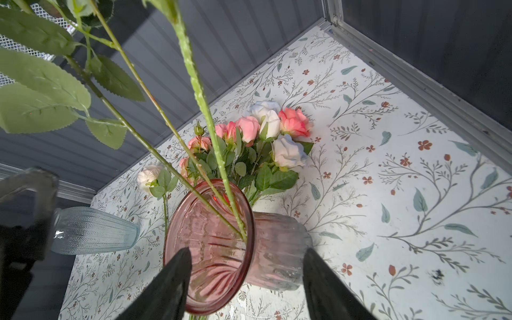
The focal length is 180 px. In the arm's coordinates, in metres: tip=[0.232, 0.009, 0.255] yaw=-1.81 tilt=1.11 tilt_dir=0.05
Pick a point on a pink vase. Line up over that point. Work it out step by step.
Pink vase: pixel (264, 261)
Where the gripper would land: (326, 269)
Gap right in the image ≈ -0.038 m
Gap up in the image ≈ 0.005 m
Image right, in the arm's axes = (cos(yaw), sin(yaw)) = (cos(-1.81), sin(-1.81)) = (-0.237, -0.972)
Image up, in the arm's axes = (-sin(yaw), cos(yaw)) = (0.972, -0.237)
Move = gap right * image right + gap up * image up = -0.038 * (-0.237, -0.972) + 0.005 * (0.972, -0.237) = (0.014, 0.036) m
New position = tip + move = (0.232, 0.009) + (0.014, 0.036) = (0.246, 0.045) m
Length of the move = sqrt(0.014^2 + 0.036^2) = 0.039 m
Lined up already (within 0.02 m)? 0.039 >= 0.02, so no
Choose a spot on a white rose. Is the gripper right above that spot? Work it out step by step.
White rose: pixel (290, 157)
Where the gripper would land: (326, 269)
Gap right in the image ≈ -0.013 m
Gap up in the image ≈ 0.165 m
Image right, in the arm's axes = (cos(yaw), sin(yaw)) = (cos(-1.81), sin(-1.81)) = (-0.237, -0.972)
Image up, in the arm's axes = (-sin(yaw), cos(yaw)) = (0.972, -0.237)
Move = gap right * image right + gap up * image up = -0.013 * (-0.237, -0.972) + 0.165 * (0.972, -0.237) = (0.163, -0.026) m
New position = tip + move = (0.232, 0.009) + (0.163, -0.026) = (0.395, -0.017) m
Length of the move = sqrt(0.163^2 + (-0.026)^2) = 0.165 m
Lined up (within 0.02 m)? 0.165 >= 0.02, so no
